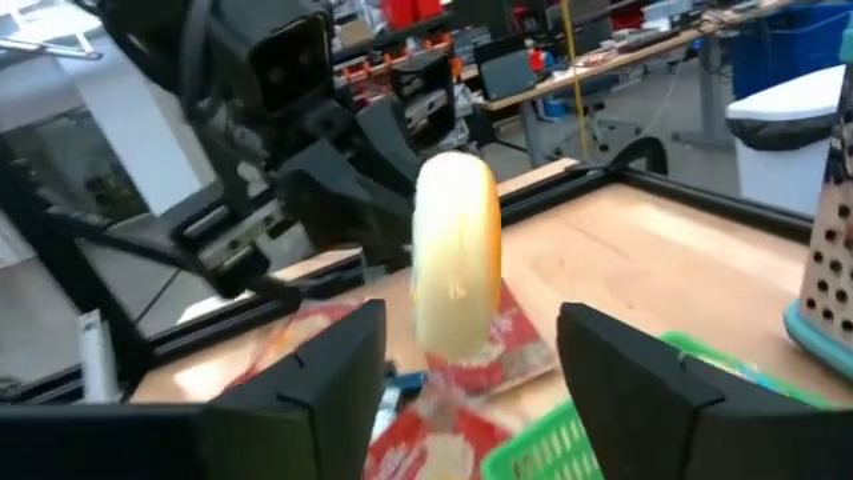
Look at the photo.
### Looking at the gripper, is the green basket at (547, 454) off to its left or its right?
Right, as far as I can tell.

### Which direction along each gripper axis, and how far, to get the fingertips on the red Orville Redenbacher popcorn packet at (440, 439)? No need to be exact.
Move 2 millimeters left, 187 millimeters down and 146 millimeters forward.

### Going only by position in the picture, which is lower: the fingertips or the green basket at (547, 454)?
In the picture, the green basket at (547, 454) appears lower than the fingertips.

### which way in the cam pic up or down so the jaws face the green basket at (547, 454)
The answer is down.

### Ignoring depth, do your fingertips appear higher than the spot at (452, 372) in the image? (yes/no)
Yes.

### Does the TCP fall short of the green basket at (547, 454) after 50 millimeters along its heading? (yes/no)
Yes

